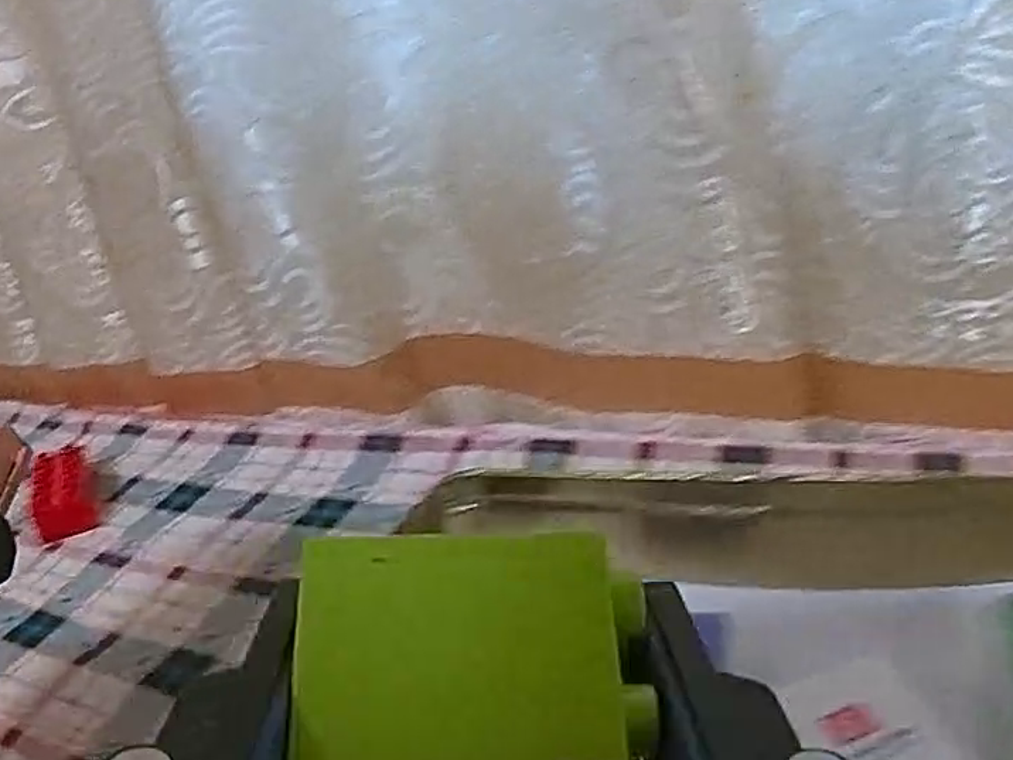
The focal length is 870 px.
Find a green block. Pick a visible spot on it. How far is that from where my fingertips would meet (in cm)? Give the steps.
Where the fingertips would meet: at (478, 619), depth ≈ 12.9 cm
Green block: at (457, 685), depth ≈ 9.4 cm
Ahead = object depth - fingertip depth = 9.4 - 12.9 = -3.5 cm
Right of the fingertips ≈ -0.3 cm
Down from the fingertips ≈ -0.2 cm
Distance = √(ahead² + right² + down²) = √((-3.5)² + (-0.3)² + (-0.2)²) = 3.5 cm
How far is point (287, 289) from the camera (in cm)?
42.2
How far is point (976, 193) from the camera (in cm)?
29.2
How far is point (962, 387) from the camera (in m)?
0.333
